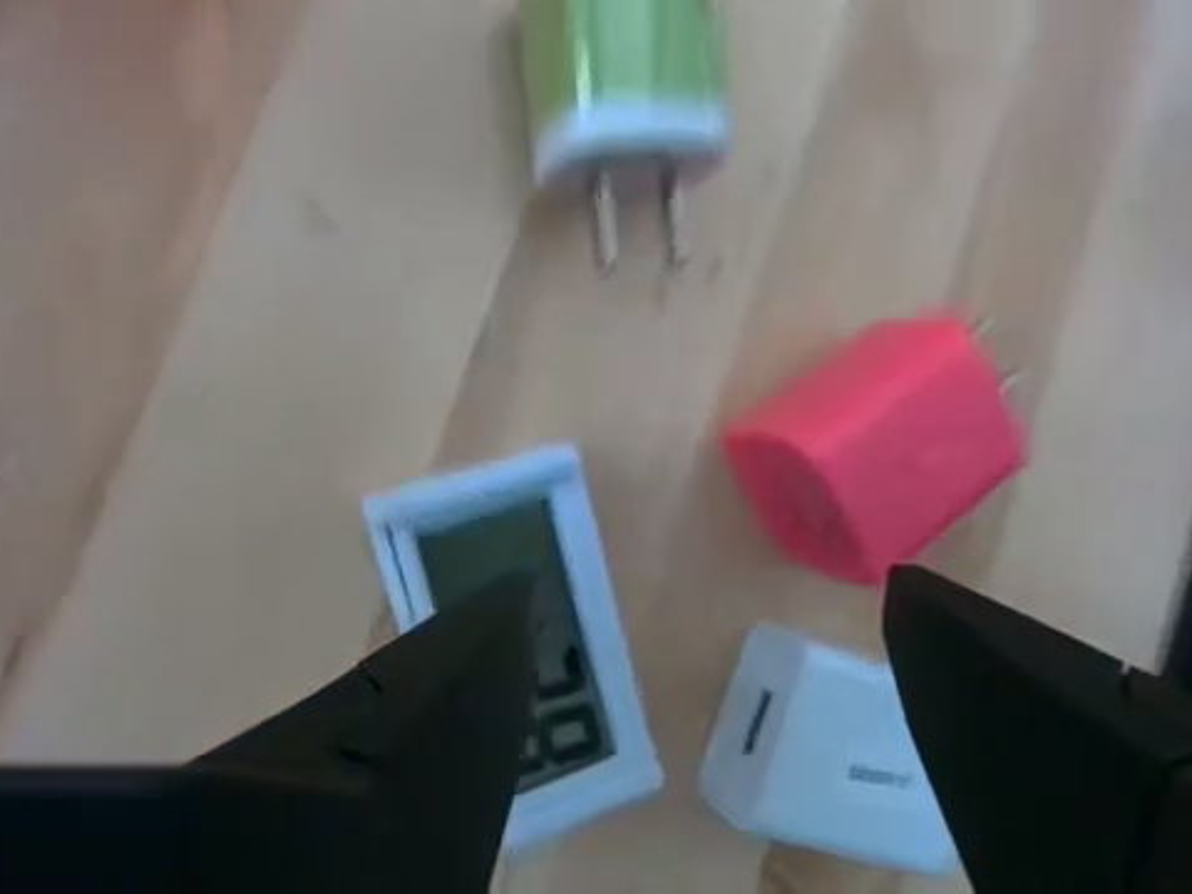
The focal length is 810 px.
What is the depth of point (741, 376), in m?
0.154
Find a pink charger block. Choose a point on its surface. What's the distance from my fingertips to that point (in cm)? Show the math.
Where the fingertips would meet: at (720, 595), depth ≈ 11.0 cm
Pink charger block: at (882, 443), depth ≈ 12.8 cm
Ahead = object depth - fingertip depth = 12.8 - 11.0 = 1.8 cm
Right of the fingertips ≈ 2.8 cm
Down from the fingertips ≈ -2.1 cm
Total distance = √(ahead² + right² + down²) = √(1.8² + 2.8² + (-2.1)²) = 3.9 cm
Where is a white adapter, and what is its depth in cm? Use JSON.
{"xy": [813, 773], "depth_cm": 13.8}
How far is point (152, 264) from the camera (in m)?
0.119
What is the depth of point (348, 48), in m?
0.127
